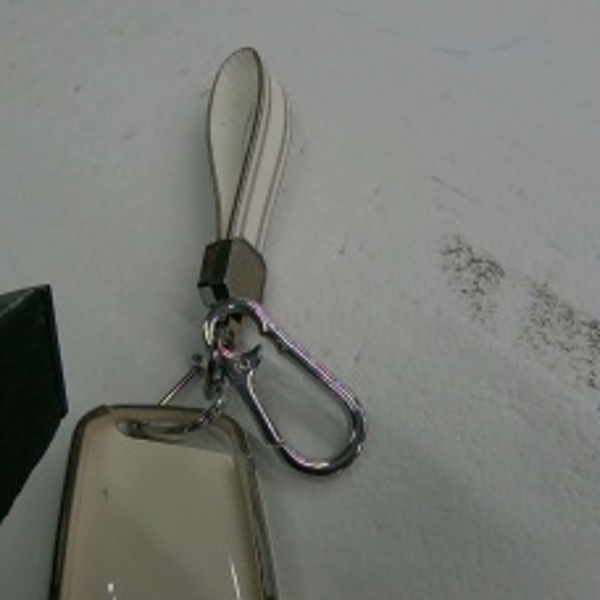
the silver carabiner at (238,364)/the white strap at (248,106) farther from lens:
white strap
estimated width of the white strap at (248,106) (millimeters):
21
